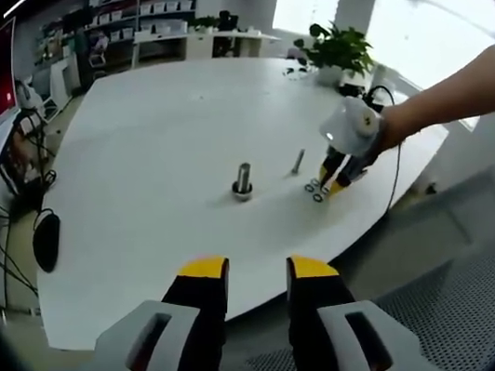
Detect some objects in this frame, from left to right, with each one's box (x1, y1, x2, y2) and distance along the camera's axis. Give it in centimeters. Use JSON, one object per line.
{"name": "white desk", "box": [38, 59, 447, 350], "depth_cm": 36.2}
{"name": "white desk", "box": [131, 31, 280, 69], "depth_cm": 237.2}
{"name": "green potted plant", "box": [294, 24, 374, 86], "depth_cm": 79.5}

